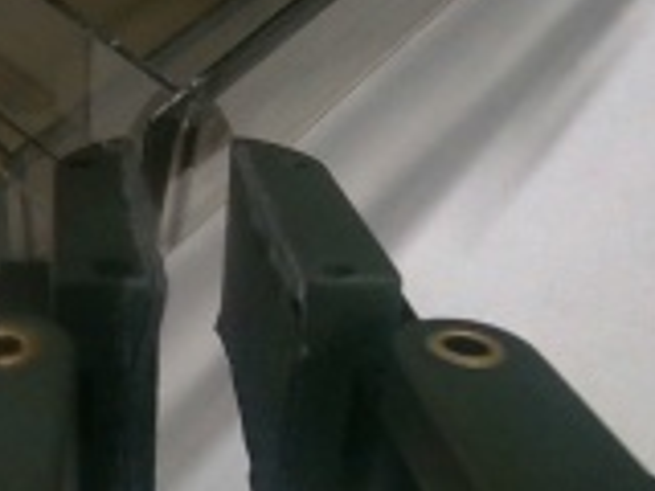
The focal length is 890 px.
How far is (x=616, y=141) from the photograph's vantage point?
0.194m

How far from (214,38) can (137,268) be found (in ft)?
0.344

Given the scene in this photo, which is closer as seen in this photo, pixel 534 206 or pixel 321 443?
pixel 321 443

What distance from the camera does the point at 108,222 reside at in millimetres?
85

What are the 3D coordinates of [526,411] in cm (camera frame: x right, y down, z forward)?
(1.5, 1.3, 7.2)

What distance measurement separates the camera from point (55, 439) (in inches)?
2.43

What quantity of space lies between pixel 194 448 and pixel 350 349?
63 mm

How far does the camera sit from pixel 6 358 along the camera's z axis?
69 mm

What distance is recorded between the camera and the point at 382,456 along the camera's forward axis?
0.268 feet

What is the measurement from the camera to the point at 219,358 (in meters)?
0.146

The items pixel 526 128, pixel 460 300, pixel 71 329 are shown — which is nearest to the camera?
pixel 71 329

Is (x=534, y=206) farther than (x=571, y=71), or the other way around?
(x=571, y=71)

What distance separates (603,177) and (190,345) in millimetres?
90

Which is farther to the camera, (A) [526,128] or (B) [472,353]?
(A) [526,128]

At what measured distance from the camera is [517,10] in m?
0.209

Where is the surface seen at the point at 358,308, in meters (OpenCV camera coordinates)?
(0.002, 0.006, 0.081)

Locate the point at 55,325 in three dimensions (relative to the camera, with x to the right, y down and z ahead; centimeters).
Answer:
(-2.4, 0.7, 7.6)

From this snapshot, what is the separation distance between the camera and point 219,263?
0.155 metres

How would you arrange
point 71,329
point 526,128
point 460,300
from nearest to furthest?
point 71,329 < point 460,300 < point 526,128

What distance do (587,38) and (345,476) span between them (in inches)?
5.80

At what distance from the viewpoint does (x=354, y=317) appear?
81 millimetres

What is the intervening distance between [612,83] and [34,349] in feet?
0.526

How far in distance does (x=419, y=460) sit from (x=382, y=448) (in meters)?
0.010
